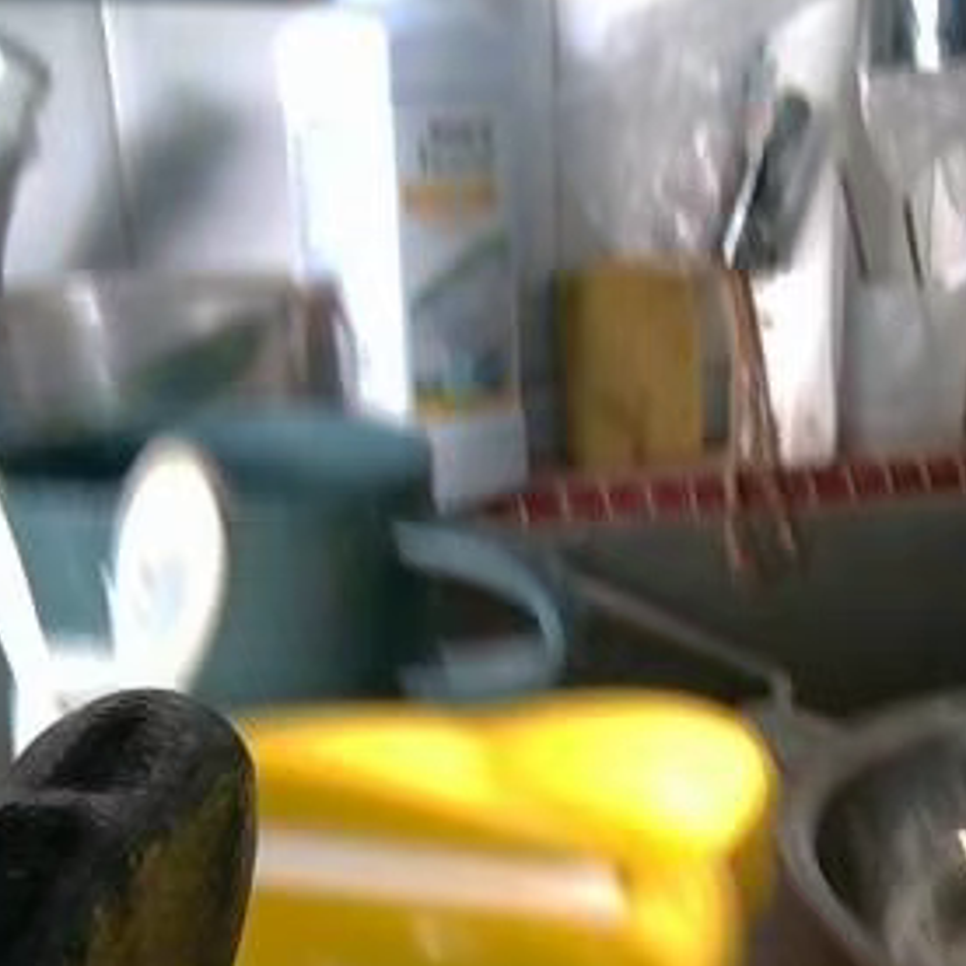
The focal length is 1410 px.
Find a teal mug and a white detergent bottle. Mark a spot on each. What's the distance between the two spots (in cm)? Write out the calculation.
Teal mug: at (337, 547), depth ≈ 23.0 cm
White detergent bottle: at (400, 68), depth ≈ 52.8 cm
Gap in the image plane ≈ 20.7 cm
Depth gap = 52.8 - 23.0 = 29.8 cm
Distance = √(gap in the image plane² + depth gap²) = √(20.7² + 29.8²) = 36.3 cm
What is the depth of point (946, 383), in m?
0.683
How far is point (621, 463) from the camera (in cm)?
66.6
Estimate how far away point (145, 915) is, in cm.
7.8
